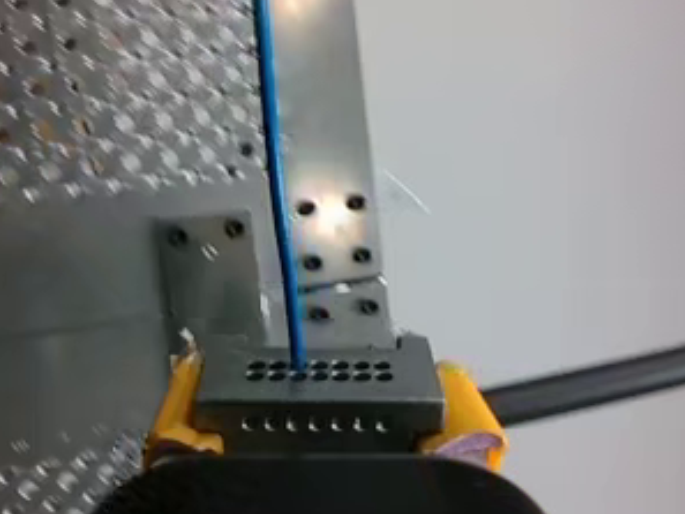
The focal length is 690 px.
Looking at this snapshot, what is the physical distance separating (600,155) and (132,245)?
0.312m

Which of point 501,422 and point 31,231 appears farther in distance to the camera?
point 501,422

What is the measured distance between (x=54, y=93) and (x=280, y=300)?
15.8cm

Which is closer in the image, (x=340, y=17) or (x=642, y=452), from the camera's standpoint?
(x=340, y=17)

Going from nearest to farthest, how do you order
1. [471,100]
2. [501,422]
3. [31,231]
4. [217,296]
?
[31,231] < [217,296] < [471,100] < [501,422]

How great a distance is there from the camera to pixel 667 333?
51.8 centimetres

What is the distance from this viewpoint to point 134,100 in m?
0.354

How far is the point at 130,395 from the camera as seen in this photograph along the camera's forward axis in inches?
14.39

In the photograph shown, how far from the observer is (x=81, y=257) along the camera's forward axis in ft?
1.155

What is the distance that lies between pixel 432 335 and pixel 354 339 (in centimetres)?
7.6

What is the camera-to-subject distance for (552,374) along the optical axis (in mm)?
493

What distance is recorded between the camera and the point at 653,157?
1.615ft

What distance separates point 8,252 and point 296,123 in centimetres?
16.4

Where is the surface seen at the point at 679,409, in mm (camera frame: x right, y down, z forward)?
(246, 112, 518)

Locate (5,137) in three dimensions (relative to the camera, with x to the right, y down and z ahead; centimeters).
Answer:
(-16.5, -5.9, 33.7)

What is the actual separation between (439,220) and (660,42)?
0.194 meters

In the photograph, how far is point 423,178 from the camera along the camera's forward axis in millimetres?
438

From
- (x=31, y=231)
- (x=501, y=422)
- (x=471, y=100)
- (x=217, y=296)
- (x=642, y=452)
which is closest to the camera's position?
(x=31, y=231)

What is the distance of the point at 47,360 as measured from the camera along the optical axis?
1.151 ft

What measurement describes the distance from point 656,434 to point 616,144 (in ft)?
0.694

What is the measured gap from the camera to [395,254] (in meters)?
0.440

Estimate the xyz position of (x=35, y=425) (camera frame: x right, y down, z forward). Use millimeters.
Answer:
(-159, 87, 352)

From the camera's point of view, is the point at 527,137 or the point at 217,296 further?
the point at 527,137
